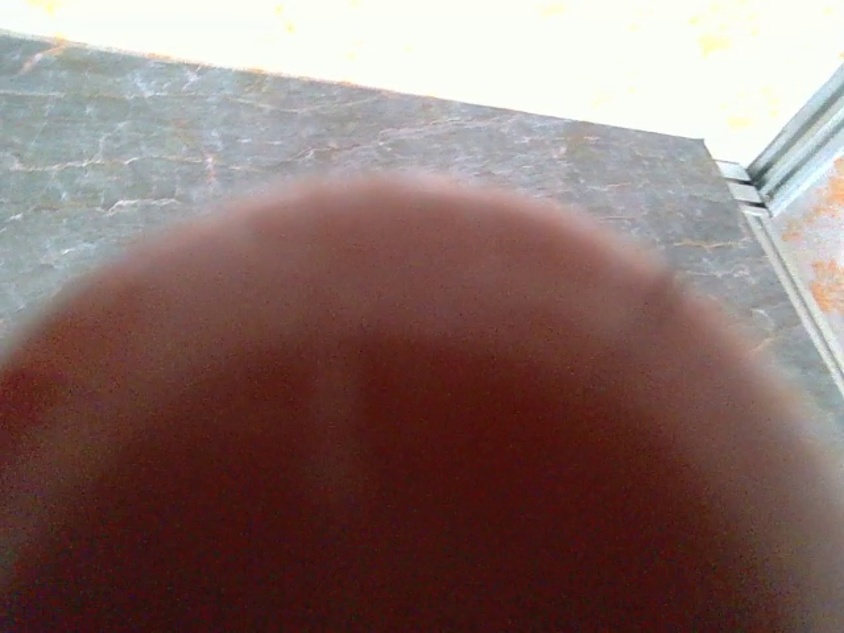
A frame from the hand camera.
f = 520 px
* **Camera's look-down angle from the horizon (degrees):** 55
